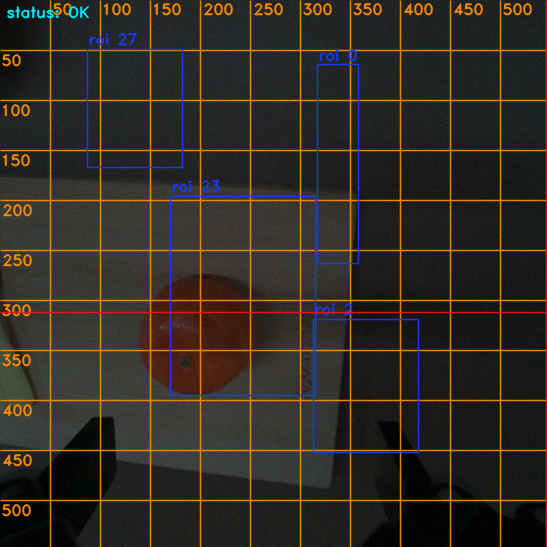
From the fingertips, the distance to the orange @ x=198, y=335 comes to 4.3 inches.
